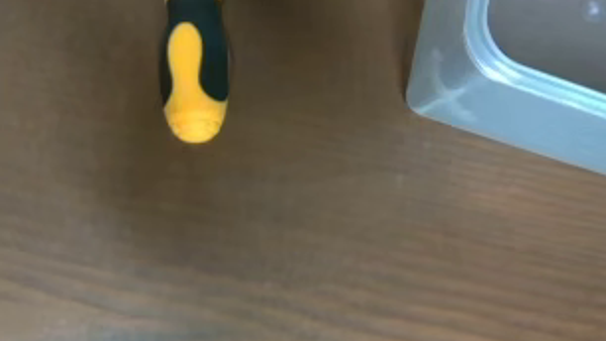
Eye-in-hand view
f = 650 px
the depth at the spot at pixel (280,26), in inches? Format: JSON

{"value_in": 12.2}

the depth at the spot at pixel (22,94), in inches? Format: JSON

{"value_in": 11.1}

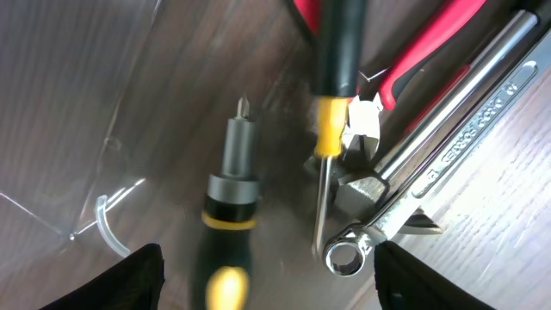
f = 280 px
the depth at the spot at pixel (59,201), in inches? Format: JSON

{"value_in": 6.4}

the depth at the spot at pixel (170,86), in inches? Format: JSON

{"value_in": 5.4}

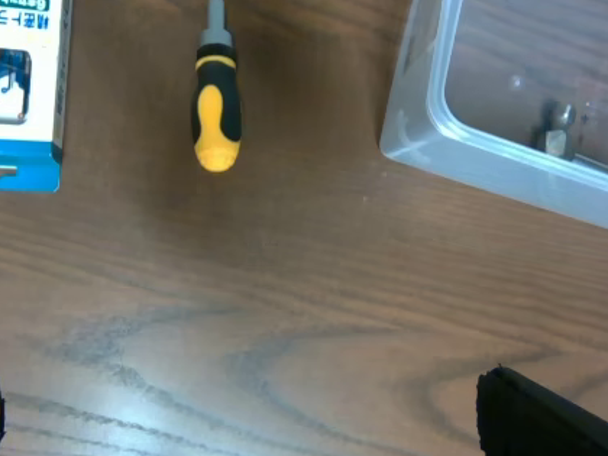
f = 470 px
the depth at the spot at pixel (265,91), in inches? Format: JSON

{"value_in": 12.0}

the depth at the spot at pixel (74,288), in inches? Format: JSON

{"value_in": 10.6}

